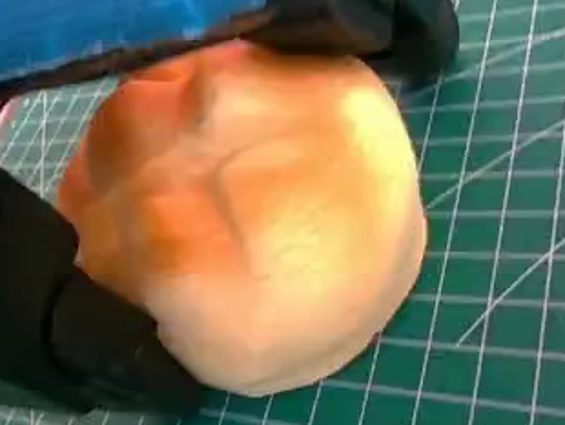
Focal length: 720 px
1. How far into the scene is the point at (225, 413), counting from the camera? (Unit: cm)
That's 14.1 cm.
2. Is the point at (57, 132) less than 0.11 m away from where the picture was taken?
no
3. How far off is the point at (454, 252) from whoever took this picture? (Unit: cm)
Its depth is about 14.0 cm.
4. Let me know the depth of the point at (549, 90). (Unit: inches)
It's 6.0 in away.
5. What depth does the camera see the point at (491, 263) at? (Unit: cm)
Approximately 13.6 cm.
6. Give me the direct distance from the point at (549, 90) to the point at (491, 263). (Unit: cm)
Approximately 4.3 cm.
